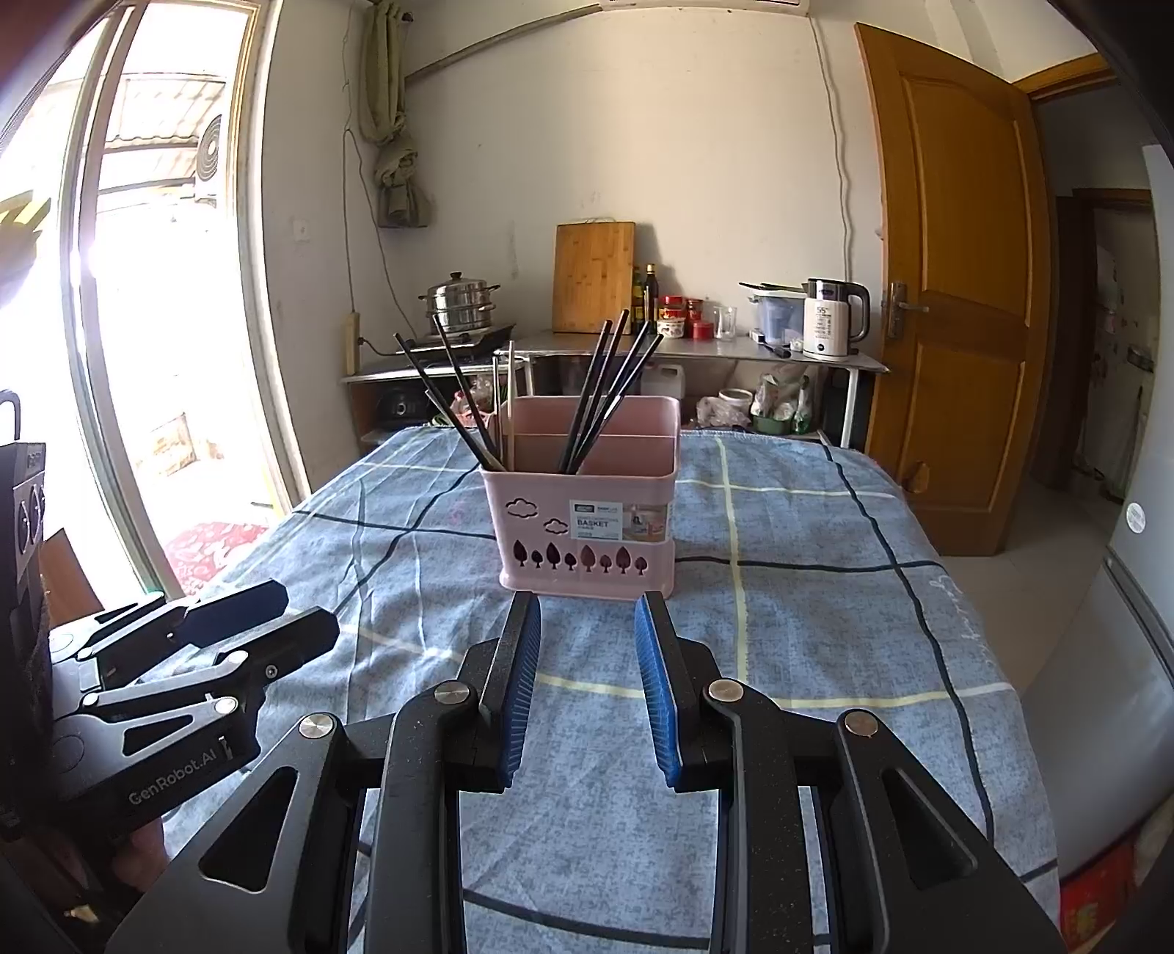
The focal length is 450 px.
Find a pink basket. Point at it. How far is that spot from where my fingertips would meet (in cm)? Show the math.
Where the fingertips would meet: at (588, 617), depth ≈ 12.9 cm
Pink basket: at (593, 531), depth ≈ 33.9 cm
Ahead = object depth - fingertip depth = 33.9 - 12.9 = 21.0 cm
Right of the fingertips ≈ 0.6 cm
Down from the fingertips ≈ -0.7 cm
Total distance = sqrt(ahead^2 + right^2 + down^2) = sqrt(21.0^2 + 0.6^2 + (-0.7)^2) = 21.0 cm
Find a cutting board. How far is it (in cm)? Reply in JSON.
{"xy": [593, 253], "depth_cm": 152.2}
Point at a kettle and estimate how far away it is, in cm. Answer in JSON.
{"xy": [829, 336], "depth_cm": 109.6}
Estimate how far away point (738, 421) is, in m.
1.53
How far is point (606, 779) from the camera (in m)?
0.22
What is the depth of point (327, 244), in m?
1.26
